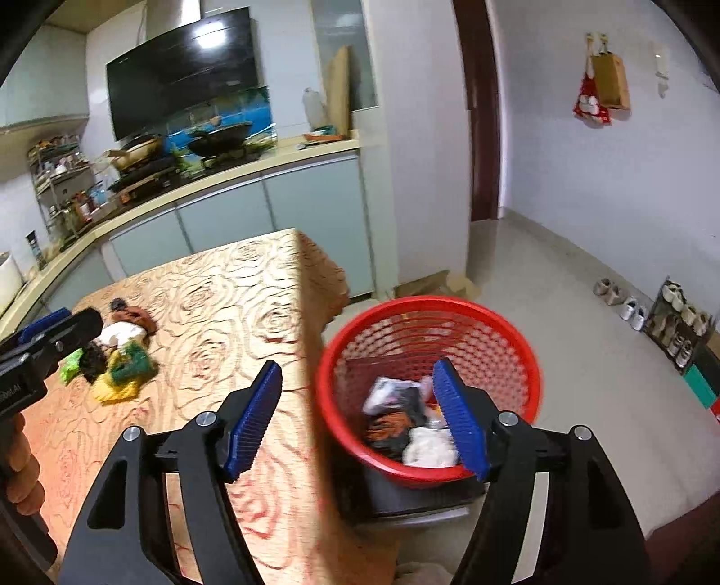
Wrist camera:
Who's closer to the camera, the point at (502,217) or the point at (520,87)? point at (520,87)
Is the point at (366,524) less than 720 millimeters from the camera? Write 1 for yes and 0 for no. 1
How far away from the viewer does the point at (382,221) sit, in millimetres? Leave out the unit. 1008
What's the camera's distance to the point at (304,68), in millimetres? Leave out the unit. 1109
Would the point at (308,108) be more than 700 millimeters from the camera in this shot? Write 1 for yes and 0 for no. 1
